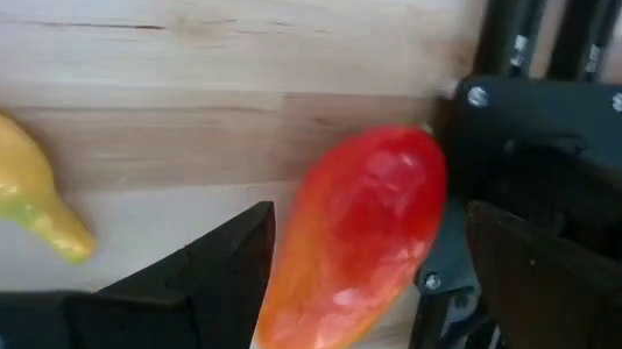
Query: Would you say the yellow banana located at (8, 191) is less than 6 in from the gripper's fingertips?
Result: yes
